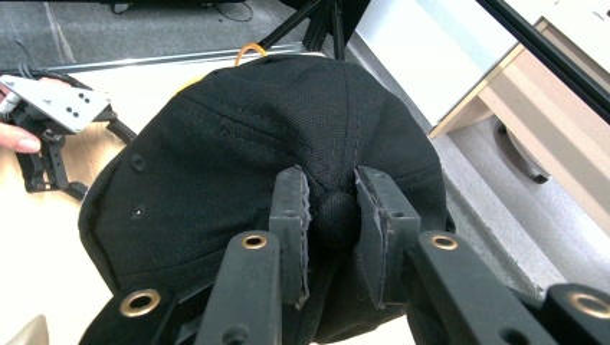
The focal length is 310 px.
proximity winner the spot at (x=33, y=164) vs the spot at (x=223, y=39) ... spot at (x=33, y=164)
the spot at (x=333, y=213) or the spot at (x=213, y=135) farther away ... spot at (x=213, y=135)
estimated 3D distance, the spot at (x=33, y=164) to the spot at (x=333, y=213) (mm) ... 372
depth to the spot at (x=33, y=63) (mm) ... 1145
the spot at (x=484, y=229) distance from lens (mm) ... 1422
range to the spot at (x=556, y=127) (mm) ... 1178
3D distance between the spot at (x=33, y=63) and the spot at (x=484, y=229) (mm) ... 1954
